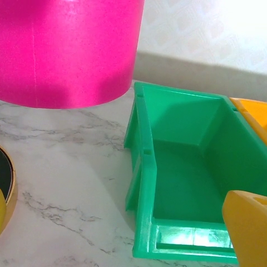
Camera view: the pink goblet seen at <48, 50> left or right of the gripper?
left
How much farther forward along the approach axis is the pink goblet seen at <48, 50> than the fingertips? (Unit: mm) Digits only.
12
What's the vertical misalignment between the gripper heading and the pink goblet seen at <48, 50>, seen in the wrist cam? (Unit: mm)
up: 60
